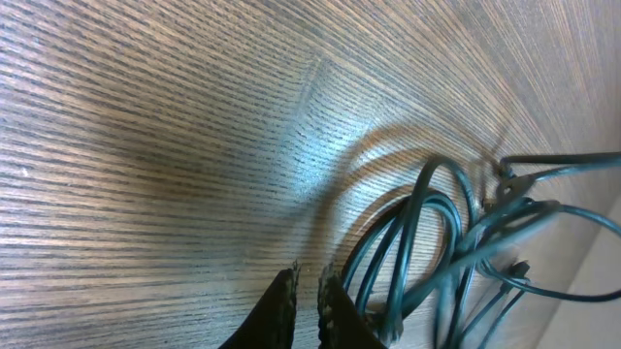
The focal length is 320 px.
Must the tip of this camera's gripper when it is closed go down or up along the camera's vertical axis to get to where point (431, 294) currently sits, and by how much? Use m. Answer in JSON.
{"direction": "down", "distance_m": 0.055}

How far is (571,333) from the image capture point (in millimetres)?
708

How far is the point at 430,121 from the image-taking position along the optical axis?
16.1cm

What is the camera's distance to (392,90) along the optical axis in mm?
136

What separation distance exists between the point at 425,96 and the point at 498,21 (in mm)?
66

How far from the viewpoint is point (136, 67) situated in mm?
78

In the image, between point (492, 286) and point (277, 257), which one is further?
point (492, 286)

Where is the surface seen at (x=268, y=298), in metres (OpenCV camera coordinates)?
(-0.010, 0.029, 0.074)

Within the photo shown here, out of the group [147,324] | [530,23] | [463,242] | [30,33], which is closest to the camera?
[30,33]

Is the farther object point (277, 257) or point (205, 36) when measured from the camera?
point (277, 257)

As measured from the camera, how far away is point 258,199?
11.3 centimetres

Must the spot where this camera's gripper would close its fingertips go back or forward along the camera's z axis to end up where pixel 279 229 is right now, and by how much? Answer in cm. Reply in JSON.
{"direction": "forward", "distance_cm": 2.9}

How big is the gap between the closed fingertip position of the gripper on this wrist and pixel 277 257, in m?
0.036

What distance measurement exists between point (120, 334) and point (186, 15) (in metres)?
0.098

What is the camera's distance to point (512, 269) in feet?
1.177

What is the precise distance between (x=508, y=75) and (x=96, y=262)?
23.1cm

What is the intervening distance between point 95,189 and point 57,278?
26 millimetres

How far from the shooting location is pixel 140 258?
95 mm

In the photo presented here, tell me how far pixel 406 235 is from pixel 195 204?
0.111m

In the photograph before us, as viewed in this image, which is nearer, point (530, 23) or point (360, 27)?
point (360, 27)

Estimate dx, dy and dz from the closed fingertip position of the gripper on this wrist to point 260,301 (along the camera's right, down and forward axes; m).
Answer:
(-0.011, -0.005, -0.023)

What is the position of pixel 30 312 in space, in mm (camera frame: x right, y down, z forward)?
(-74, 36, 82)

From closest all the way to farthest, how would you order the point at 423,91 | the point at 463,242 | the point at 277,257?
the point at 277,257
the point at 423,91
the point at 463,242

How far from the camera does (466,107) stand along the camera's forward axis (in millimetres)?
178

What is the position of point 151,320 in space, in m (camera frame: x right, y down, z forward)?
(-0.053, 0.048, 0.104)

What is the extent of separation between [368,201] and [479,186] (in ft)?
0.389

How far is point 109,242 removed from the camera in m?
0.088
